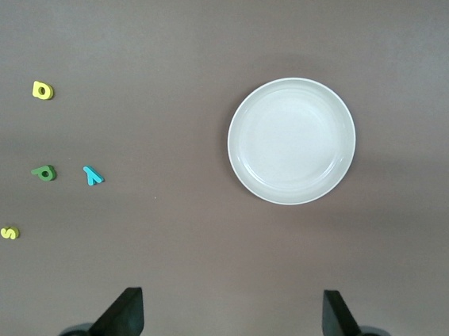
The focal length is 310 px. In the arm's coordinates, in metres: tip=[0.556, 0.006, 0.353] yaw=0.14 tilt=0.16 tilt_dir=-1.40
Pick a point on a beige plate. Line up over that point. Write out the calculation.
Beige plate: at (290, 140)
Where the gripper would land: (245, 164)
Offset right in the picture ≈ 0.072 m
Offset up in the picture ≈ 0.036 m
Picture right, in the arm's axes = (cos(yaw), sin(yaw)) = (cos(0.14), sin(0.14)) = (0.990, 0.140)
Picture up, in the arm's axes = (-sin(yaw), cos(yaw)) = (-0.140, 0.990)
Move = offset right × picture right + offset up × picture up = 0.072 × (0.990, 0.140) + 0.036 × (-0.140, 0.990) = (0.066, 0.046) m
Target = tip + move = (0.556, 0.006) + (0.066, 0.046) = (0.622, 0.052) m
Length of the move = √(0.066² + 0.046²) = 0.080 m
Already lined up (within 0.02 m)? 0.080 ≥ 0.02, so no
